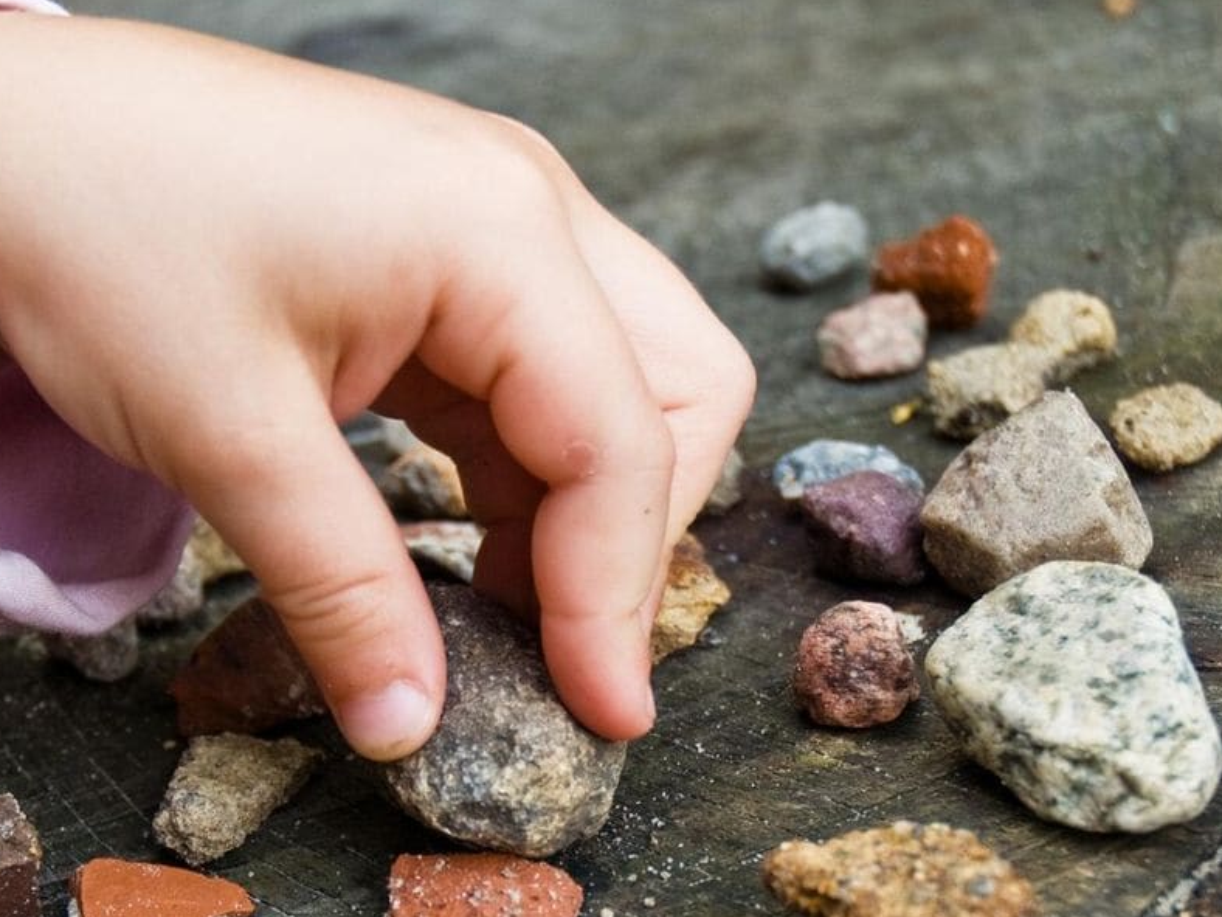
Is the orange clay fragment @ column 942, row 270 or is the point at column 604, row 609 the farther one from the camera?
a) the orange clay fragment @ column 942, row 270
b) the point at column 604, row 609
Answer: a
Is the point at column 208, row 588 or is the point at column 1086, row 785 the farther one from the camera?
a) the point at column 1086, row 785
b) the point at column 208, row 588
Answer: b
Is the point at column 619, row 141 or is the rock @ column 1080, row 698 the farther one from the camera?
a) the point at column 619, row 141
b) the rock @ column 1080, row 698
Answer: a
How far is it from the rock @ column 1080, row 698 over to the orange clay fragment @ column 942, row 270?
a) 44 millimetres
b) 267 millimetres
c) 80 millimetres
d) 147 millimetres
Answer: d
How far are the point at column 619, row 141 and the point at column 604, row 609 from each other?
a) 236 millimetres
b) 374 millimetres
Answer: a
